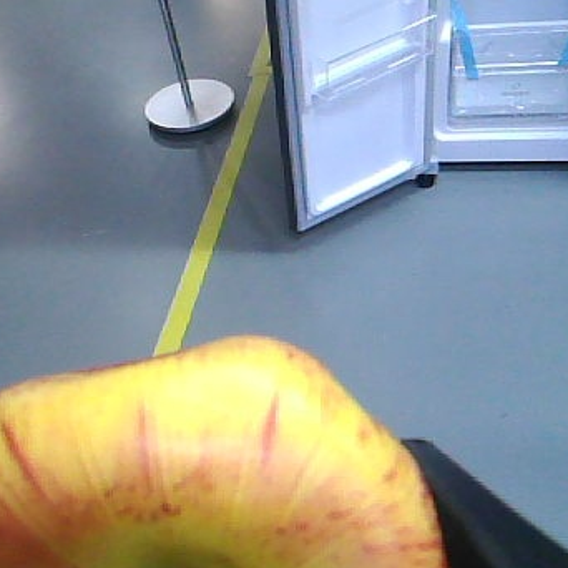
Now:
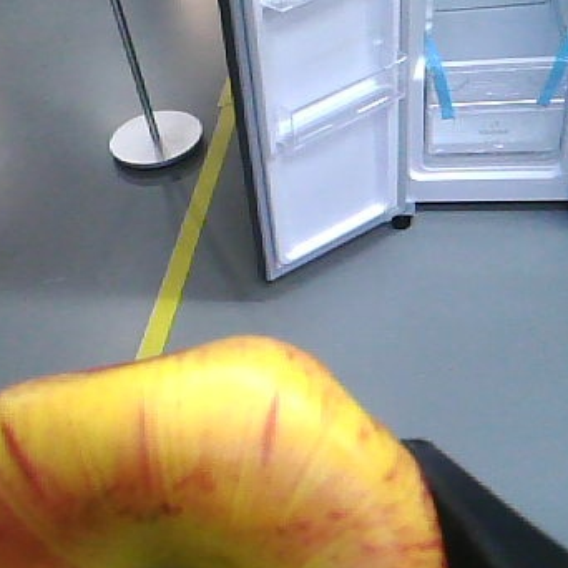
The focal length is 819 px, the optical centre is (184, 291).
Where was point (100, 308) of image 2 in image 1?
[137, 258]
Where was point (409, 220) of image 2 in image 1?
[433, 179]
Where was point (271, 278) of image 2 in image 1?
[301, 229]
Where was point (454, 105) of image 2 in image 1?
[478, 66]
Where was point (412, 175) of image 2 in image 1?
[437, 135]
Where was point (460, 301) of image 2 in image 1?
[481, 252]
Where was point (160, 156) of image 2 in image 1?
[193, 121]
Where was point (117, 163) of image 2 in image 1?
[151, 127]
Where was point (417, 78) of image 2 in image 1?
[444, 40]
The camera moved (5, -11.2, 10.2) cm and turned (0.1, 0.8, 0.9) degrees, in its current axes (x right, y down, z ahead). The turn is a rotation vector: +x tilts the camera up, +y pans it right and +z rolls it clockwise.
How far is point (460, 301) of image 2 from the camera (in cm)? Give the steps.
Match in image 1: (481, 252)
Lens distortion: small
Corrected for the turn = (481, 252) rotated by (-0.1, -0.8, -0.9) degrees = (467, 249)
Disparity in y = 249 − 301 = -52 px
Pixels from centre = 249 − 291 = -42 px
Depth = (focal length × move down − pixels from centre × move ahead) ÷ disparity = (819 × (-11.2) − (-42) × 10.2) ÷ (-52) = (-9172.8 − (-428.4)) ÷ (-52) = -8744.4 ÷ (-52) = 168.2 cm
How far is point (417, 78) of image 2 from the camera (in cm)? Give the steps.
Match in image 1: (444, 40)
Lens distortion: small
Corrected for the turn = (444, 40) rotated by (-0.1, -0.8, -0.9) degrees = (427, 39)
Disparity in y = 39 − 78 = -39 px
Pixels from centre = 39 − 291 = -252 px
Depth = (focal length × move down − pixels from centre × move ahead) ÷ disparity = (819 × (-11.2) − (-252) × 10.2) ÷ (-39) = (-9172.8 − (-2570.4)) ÷ (-39) = -6602.4 ÷ (-39) = 169.3 cm
